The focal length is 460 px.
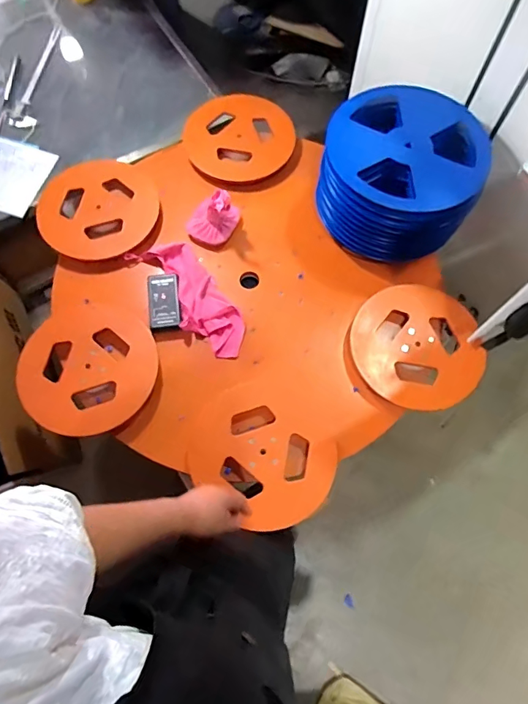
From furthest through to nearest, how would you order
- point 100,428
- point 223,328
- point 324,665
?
point 324,665 > point 223,328 > point 100,428

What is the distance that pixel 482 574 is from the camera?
1.257 metres

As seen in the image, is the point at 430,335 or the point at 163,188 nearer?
the point at 430,335

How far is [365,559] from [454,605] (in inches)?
10.23

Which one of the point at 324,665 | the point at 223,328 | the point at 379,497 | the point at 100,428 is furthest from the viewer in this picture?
the point at 379,497

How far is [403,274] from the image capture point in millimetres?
1008

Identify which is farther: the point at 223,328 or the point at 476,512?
the point at 476,512

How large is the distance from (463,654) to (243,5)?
239.4cm

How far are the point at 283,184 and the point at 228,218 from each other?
7.19 inches

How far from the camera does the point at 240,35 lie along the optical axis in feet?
6.358

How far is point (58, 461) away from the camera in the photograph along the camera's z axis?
114.6cm

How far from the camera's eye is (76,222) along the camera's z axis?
3.373 feet

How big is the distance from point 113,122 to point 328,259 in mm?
720

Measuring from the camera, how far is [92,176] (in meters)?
1.059

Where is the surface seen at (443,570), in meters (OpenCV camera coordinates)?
(0.493, 0.599, 1.255)

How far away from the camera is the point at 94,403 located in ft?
2.920

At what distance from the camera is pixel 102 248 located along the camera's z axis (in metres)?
1.011

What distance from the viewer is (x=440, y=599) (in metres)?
1.228

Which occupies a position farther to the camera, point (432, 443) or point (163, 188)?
point (432, 443)

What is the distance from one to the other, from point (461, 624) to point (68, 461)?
112.3cm

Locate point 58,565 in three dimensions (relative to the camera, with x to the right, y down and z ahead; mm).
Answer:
(-118, 123, 263)

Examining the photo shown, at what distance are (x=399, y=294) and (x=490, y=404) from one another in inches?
24.73

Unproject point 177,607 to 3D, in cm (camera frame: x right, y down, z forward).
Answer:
(-8.7, 25.6, 45.8)
